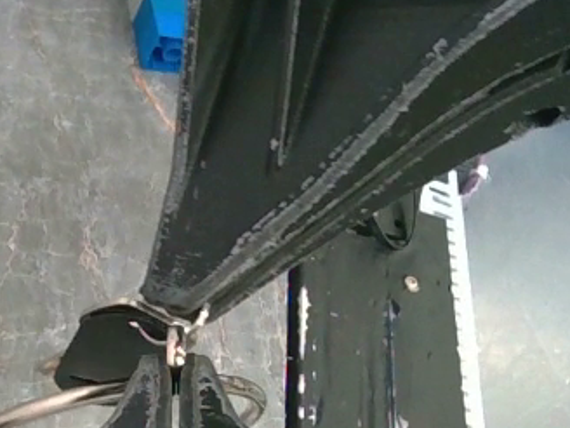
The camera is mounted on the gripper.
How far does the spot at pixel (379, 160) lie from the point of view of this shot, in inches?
5.5
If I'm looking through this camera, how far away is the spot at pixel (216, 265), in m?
0.145
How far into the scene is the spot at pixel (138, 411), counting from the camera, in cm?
10.7
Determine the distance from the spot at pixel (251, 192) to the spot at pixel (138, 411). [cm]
5.4
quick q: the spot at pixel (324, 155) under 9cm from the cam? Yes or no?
no
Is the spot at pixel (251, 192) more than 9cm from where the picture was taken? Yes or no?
yes
